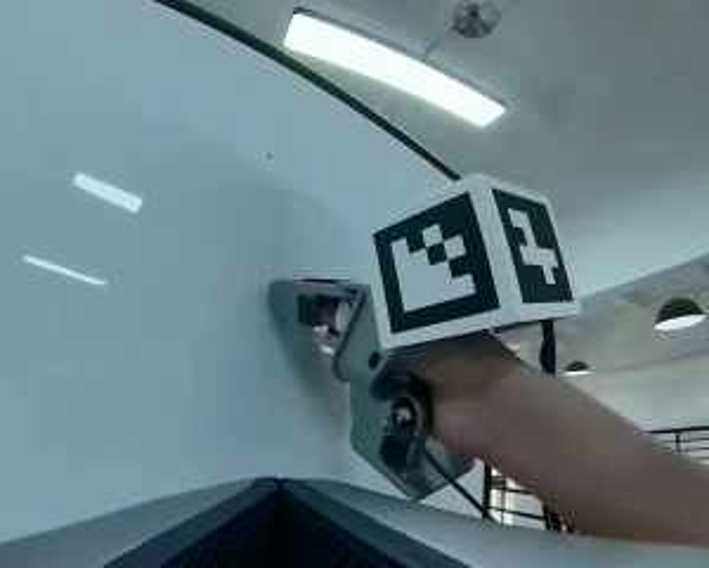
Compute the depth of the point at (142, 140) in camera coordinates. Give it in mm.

238mm

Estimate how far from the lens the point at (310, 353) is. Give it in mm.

299mm

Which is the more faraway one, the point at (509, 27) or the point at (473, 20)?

The point at (509, 27)

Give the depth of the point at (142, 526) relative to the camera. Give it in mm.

60mm

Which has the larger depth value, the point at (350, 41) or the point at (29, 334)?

The point at (350, 41)

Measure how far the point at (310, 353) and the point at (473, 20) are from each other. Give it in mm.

1642mm

